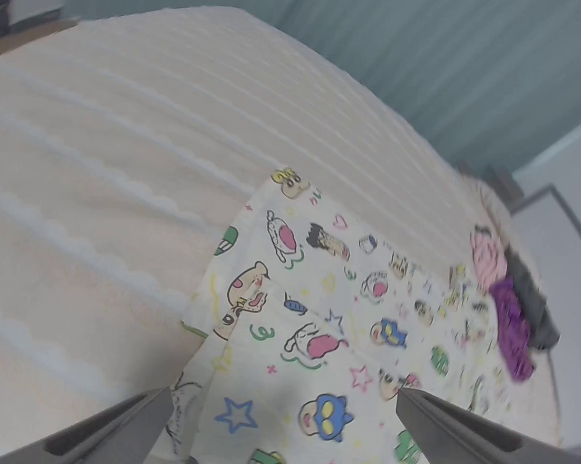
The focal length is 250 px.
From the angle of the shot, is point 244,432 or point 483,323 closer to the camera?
point 244,432

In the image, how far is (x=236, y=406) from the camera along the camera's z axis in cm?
12.9

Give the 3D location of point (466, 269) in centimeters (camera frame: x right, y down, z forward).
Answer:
(36.5, 6.4, 44.7)

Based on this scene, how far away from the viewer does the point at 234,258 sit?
0.708 ft

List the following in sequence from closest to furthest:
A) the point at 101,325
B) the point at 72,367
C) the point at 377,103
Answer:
the point at 72,367 → the point at 101,325 → the point at 377,103

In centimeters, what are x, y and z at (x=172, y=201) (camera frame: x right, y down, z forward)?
(-11.0, -3.1, 22.1)

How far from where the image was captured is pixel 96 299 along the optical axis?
0.459 feet

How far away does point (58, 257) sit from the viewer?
0.139 metres

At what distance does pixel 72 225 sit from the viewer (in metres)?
0.157

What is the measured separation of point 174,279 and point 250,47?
27.99 inches

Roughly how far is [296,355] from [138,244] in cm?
15.6

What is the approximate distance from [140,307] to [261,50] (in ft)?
2.488

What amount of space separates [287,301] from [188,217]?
0.119 m

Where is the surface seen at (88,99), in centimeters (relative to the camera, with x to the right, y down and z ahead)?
(-24.5, -17.5, 23.9)

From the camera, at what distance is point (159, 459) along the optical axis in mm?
101

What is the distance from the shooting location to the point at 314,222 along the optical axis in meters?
0.311

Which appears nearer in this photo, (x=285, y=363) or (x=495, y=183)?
(x=285, y=363)

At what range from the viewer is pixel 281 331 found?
18.8 centimetres

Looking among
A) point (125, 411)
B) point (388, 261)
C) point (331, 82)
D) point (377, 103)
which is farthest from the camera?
point (377, 103)

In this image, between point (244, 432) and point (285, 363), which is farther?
point (285, 363)

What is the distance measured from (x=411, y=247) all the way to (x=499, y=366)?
0.313 m

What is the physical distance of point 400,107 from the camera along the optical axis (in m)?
1.347

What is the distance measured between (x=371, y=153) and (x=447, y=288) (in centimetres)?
34.4
